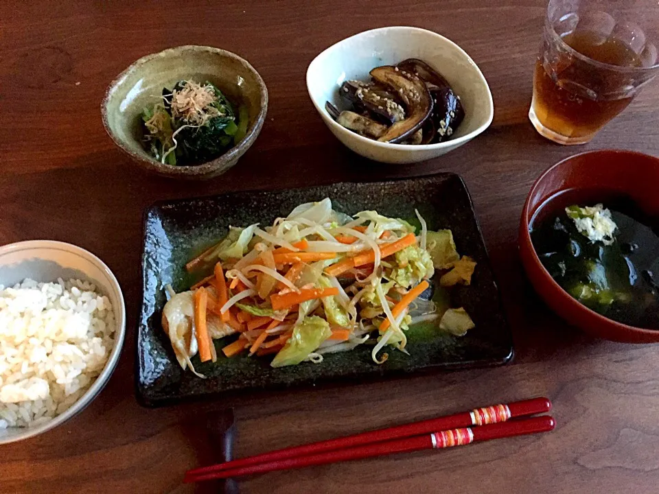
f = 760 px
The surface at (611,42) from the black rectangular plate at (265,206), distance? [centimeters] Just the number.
26.0
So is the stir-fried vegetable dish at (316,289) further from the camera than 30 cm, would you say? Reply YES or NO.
YES
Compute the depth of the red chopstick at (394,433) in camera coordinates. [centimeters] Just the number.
43.6
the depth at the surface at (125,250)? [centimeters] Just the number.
50.3
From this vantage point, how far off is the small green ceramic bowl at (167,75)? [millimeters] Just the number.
533
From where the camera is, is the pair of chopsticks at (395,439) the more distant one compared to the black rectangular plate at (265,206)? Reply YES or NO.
NO
